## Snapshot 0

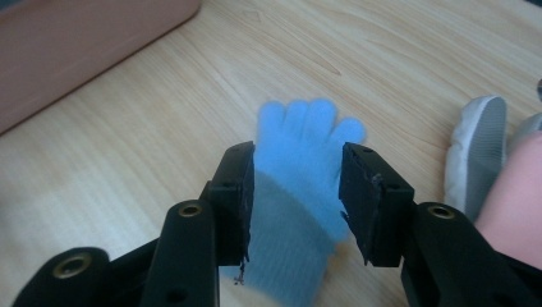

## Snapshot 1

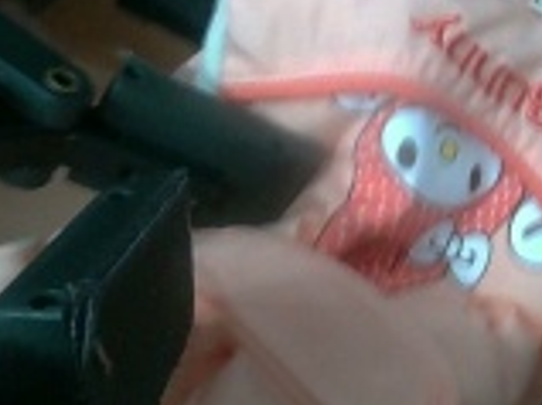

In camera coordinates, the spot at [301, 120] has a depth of 13.3 cm.
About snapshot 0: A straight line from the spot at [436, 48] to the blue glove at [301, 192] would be 17.7 cm long.
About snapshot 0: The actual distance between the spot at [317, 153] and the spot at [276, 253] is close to 6.8 cm.
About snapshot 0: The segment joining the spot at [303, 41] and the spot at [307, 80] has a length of 4.4 cm.
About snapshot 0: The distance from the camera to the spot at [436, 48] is 23.2 cm.
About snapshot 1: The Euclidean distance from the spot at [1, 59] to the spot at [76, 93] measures 1.0 cm.
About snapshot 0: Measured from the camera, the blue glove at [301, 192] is 16.8 cm away.
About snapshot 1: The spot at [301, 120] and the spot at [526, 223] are 4.5 cm apart.
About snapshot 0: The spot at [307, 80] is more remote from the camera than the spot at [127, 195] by 3.9 cm.
